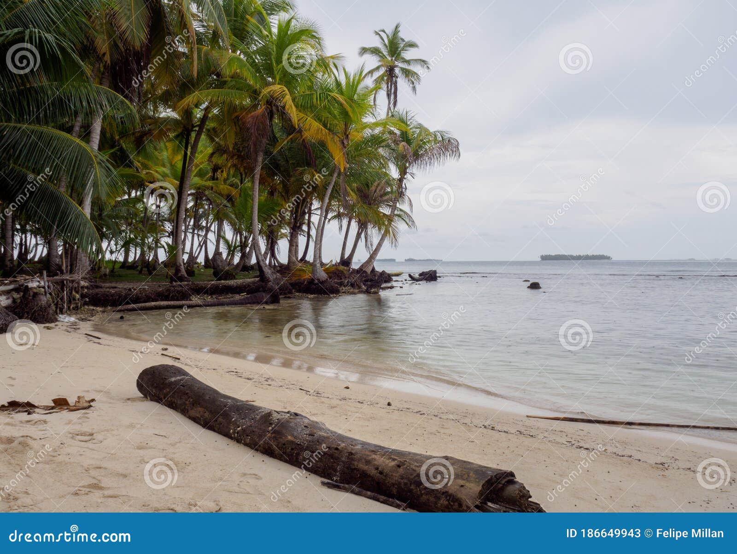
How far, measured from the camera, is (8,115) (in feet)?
34.6

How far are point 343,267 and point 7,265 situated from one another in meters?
18.5

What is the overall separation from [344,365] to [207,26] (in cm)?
1477

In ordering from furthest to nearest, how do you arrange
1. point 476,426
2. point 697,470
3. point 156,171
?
point 156,171, point 476,426, point 697,470

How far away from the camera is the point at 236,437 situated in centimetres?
397

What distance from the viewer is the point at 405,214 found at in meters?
36.0

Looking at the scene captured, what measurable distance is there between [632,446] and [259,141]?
1889cm

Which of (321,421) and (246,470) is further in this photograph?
(321,421)

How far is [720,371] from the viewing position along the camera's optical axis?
889 centimetres

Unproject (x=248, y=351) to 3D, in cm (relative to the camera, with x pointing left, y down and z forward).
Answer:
(241, 149, 990)

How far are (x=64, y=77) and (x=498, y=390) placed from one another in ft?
35.2

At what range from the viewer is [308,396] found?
6.05 meters

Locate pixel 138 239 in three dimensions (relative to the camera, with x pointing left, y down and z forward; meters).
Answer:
(13.43, -2.18, 28.89)

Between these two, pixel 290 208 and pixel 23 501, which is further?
pixel 290 208

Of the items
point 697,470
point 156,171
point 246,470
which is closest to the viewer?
point 246,470

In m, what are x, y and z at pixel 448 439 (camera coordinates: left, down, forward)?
(-0.76, 1.55, 4.71)

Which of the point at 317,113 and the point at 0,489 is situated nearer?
the point at 0,489

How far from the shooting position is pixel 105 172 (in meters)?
11.0

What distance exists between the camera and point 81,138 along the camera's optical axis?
16.4 metres

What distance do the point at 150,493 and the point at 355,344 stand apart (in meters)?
8.42

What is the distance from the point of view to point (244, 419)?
4031 millimetres

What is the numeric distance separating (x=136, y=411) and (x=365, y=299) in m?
20.3

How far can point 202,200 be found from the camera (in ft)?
116
